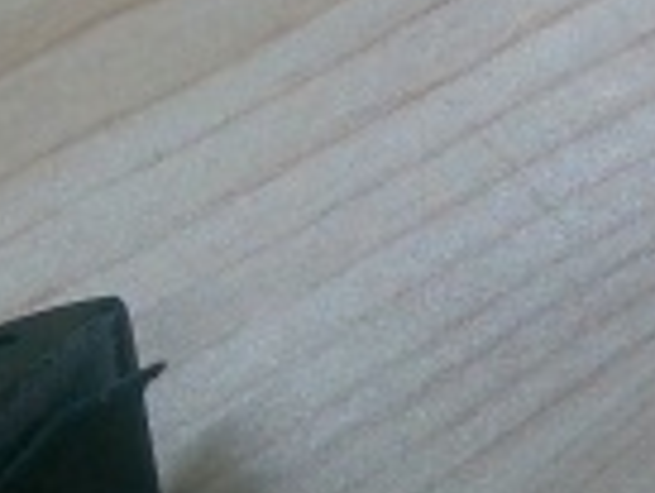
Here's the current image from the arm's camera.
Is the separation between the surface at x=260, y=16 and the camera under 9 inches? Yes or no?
Yes.
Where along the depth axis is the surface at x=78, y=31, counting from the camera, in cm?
12.8 centimetres.
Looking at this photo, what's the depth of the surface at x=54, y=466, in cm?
Around 7.7 centimetres.
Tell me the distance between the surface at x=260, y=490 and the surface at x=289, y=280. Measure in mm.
It's about 21 millimetres.
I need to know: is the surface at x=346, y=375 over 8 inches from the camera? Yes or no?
No.
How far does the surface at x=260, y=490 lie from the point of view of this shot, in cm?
9.8 centimetres or so.
